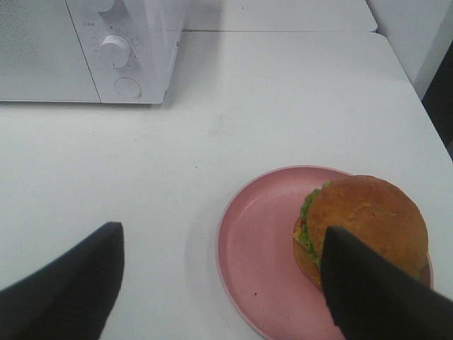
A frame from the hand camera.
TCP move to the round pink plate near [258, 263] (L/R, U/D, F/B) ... Right 3.7 cm, down 15.9 cm, forward 19.8 cm
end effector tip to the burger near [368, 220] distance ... 19.6 cm
